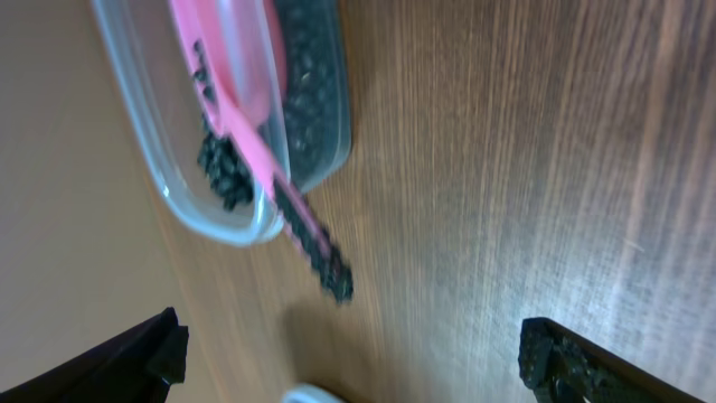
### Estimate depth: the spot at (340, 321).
I'd say 27.1 cm.

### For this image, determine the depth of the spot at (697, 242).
It's 11.5 cm away.

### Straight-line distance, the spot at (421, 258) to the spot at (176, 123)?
That's roughly 15.9 cm.

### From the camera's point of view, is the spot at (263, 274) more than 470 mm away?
No.

